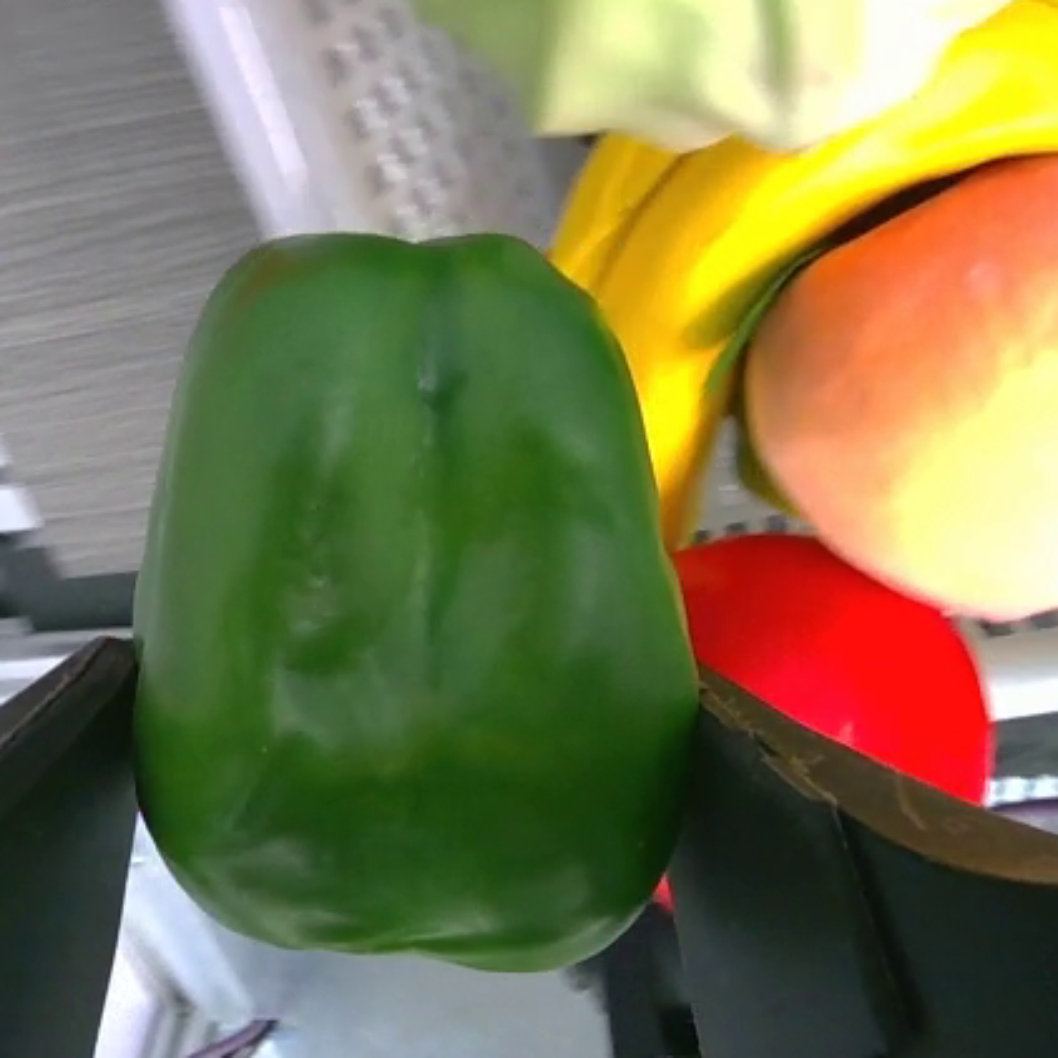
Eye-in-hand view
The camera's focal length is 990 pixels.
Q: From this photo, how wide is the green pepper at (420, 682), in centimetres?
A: 6.3
